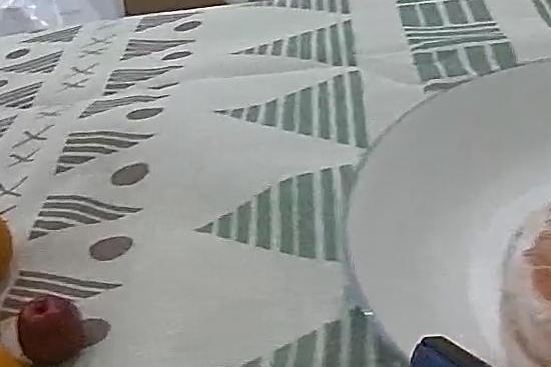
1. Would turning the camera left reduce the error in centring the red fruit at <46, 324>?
yes
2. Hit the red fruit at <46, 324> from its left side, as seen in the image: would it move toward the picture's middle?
yes
